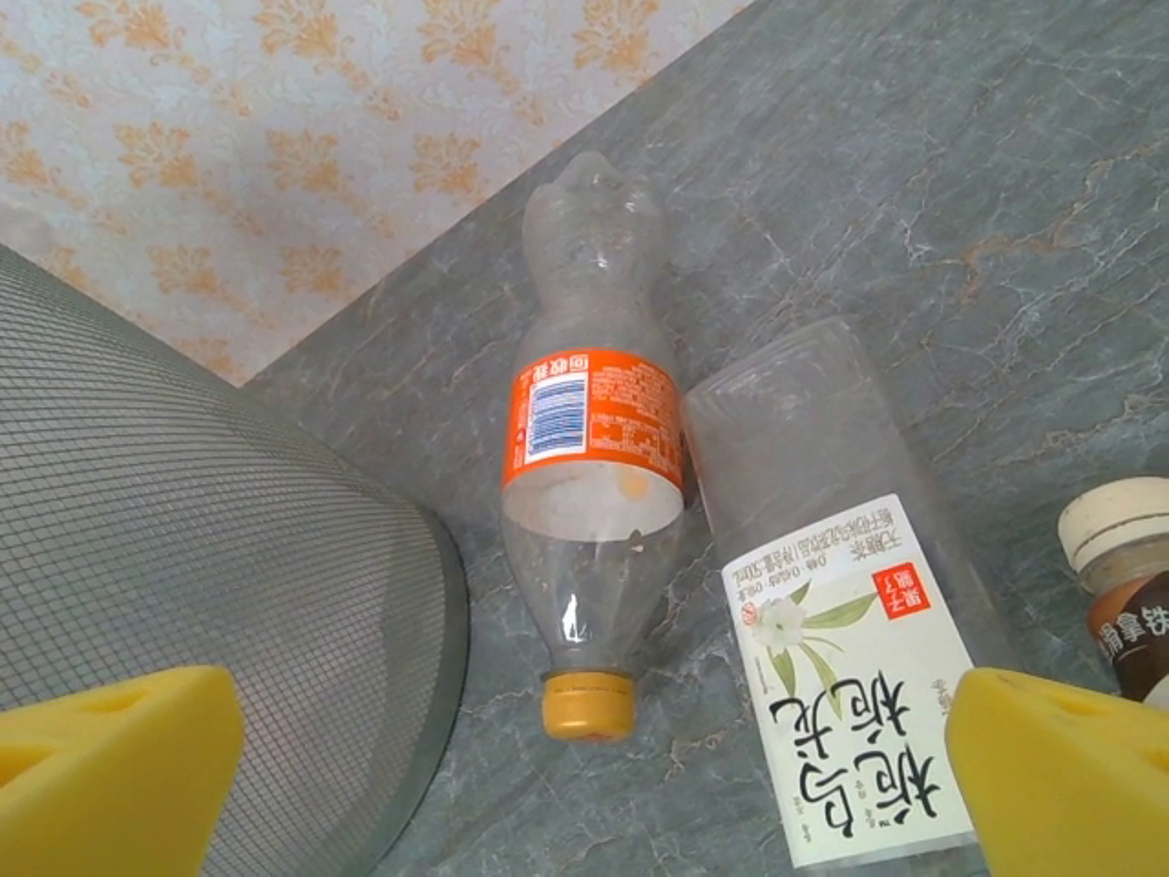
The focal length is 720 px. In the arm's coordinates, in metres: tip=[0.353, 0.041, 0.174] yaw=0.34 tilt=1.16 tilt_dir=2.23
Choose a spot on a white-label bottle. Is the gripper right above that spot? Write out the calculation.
White-label bottle: pixel (844, 640)
Spot straight below the gripper: (869, 796)
Error right in the image ≈ 0.003 m
Error up in the image ≈ 0.035 m
Image right, in the arm's axes = (cos(yaw), sin(yaw)) = (cos(0.34), sin(0.34)) = (0.943, 0.333)
Image up, in the arm's axes = (-sin(yaw), cos(yaw)) = (-0.333, 0.943)
Move = error right × image right + error up × image up = 0.003 × (0.943, 0.333) + 0.035 × (-0.333, 0.943) = (-0.009, 0.034) m
New position = tip + move = (0.353, 0.041) + (-0.009, 0.034) = (0.344, 0.075) m
Distance to move = √((-0.009)² + 0.034²) = 0.035 m
Lined up (within 0.02 m)? 0.035 ≥ 0.02, so no
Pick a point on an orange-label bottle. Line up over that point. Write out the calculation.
Orange-label bottle: pixel (594, 494)
Spot straight below the gripper: (869, 796)
Error right in the image ≈ -0.070 m
Error up in the image ≈ 0.099 m
Image right, in the arm's axes = (cos(yaw), sin(yaw)) = (cos(0.34), sin(0.34)) = (0.943, 0.333)
Image up, in the arm's axes = (-sin(yaw), cos(yaw)) = (-0.333, 0.943)
Move = error right × image right + error up × image up = -0.070 × (0.943, 0.333) + 0.099 × (-0.333, 0.943) = (-0.099, 0.070) m
New position = tip + move = (0.353, 0.041) + (-0.099, 0.070) = (0.254, 0.111) m
Distance to move = √((-0.099)² + 0.070²) = 0.121 m
Lined up already (within 0.02 m)? 0.121 ≥ 0.02, so no
